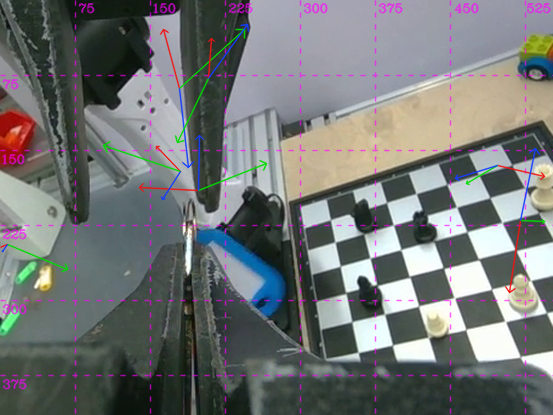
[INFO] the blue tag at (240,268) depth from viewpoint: 60.1 cm
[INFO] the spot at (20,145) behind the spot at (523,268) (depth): 61.2 cm
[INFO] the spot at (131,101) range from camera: 45.2 cm
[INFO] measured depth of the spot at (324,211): 70.5 cm
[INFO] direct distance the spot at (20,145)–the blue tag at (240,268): 84.4 cm
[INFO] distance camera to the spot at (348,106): 89.4 cm
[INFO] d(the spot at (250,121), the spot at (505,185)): 41.4 cm
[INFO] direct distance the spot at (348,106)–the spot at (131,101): 51.0 cm
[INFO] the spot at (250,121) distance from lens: 89.5 cm
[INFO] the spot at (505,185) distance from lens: 63.4 cm
